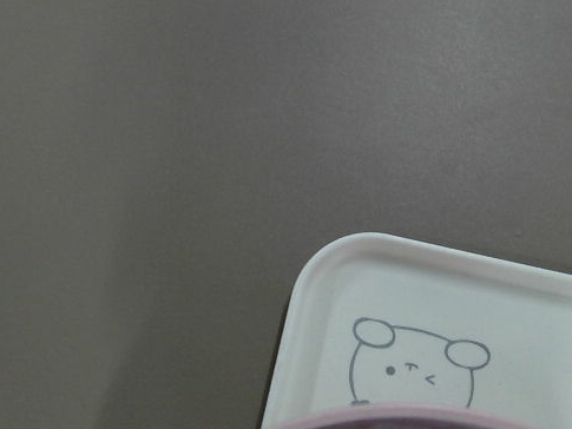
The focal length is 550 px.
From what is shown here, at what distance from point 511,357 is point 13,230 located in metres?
0.234

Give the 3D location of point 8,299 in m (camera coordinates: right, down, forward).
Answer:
(-0.126, 0.039, 0.252)

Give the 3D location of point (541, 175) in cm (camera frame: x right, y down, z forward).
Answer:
(12.1, -1.9, 25.3)

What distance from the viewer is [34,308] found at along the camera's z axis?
25.1cm

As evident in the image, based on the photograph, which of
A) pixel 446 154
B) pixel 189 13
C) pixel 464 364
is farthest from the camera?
pixel 189 13

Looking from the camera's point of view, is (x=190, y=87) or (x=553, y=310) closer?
(x=553, y=310)

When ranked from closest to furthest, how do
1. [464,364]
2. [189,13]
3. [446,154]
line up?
[464,364]
[446,154]
[189,13]

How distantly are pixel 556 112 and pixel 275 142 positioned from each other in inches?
5.35

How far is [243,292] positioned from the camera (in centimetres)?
24.8

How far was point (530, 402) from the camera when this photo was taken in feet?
0.753

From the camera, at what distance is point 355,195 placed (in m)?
0.255

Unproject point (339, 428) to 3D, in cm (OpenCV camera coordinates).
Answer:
(1.6, 6.6, 16.5)

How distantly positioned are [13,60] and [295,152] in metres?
0.148

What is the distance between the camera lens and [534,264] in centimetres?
24.4

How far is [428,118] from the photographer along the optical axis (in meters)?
0.261

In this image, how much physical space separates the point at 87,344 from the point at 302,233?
108 mm

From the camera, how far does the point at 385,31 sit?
0.272m

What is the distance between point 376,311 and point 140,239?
0.113 meters

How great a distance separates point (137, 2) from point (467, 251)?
0.204 metres

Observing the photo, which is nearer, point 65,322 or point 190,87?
point 65,322

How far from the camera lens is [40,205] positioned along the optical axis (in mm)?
261

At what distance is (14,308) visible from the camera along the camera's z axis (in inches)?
9.90

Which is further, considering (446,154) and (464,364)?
(446,154)
